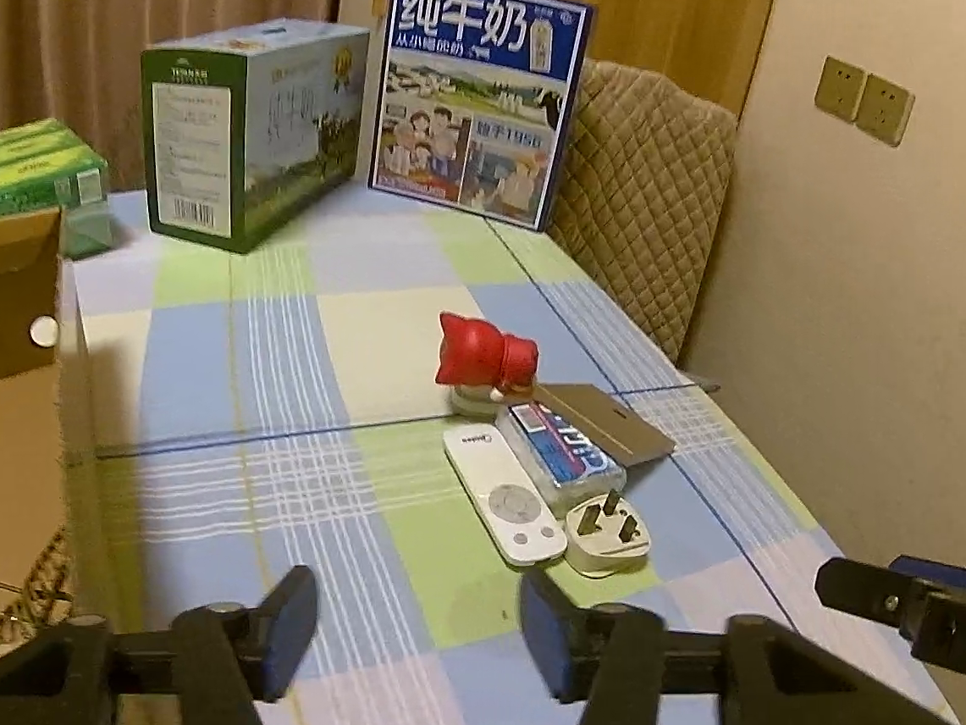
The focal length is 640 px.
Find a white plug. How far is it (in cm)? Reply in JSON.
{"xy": [609, 539], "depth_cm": 35.7}
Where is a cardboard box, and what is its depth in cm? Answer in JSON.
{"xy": [251, 114], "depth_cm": 50.8}
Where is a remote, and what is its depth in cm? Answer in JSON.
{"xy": [505, 500], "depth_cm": 37.7}
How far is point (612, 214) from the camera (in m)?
0.862
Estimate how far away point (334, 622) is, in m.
0.316
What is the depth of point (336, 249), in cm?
62.4
